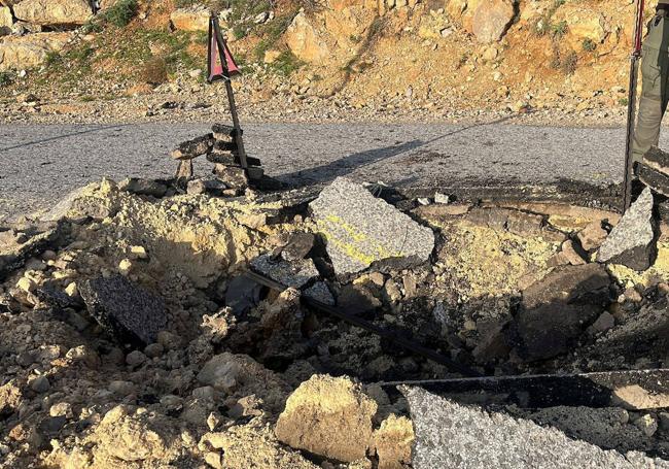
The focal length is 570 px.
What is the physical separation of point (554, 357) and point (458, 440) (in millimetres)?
2552

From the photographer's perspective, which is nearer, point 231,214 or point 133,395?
point 133,395

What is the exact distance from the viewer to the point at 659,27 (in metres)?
6.05

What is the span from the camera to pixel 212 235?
5602 mm

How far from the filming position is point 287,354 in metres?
4.88

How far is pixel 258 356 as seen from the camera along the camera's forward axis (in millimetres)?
4848

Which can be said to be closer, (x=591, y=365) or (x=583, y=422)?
(x=583, y=422)

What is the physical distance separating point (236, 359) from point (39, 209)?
12.6ft

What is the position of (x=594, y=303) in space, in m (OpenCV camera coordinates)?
(2.27, 0.60, 4.97)

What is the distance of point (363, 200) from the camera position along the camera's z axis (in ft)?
19.3

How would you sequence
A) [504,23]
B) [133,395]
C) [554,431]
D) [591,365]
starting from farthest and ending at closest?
[504,23] > [591,365] > [133,395] > [554,431]

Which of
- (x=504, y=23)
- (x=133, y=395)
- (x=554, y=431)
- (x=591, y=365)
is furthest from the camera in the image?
(x=504, y=23)

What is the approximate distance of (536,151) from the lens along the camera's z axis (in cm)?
766

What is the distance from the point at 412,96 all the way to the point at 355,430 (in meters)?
9.23

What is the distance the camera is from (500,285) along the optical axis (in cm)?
539

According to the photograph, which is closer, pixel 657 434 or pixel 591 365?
pixel 657 434

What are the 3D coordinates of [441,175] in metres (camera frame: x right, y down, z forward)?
(1.31, -0.72, 6.98)

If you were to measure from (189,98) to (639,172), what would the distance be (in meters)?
9.07

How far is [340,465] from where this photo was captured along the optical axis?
2.75 meters

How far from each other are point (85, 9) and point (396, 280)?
13949 mm

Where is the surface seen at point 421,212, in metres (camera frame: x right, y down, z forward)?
(0.91, -0.23, 5.94)

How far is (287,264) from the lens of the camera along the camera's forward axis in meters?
5.60

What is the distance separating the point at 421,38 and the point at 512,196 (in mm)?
7087
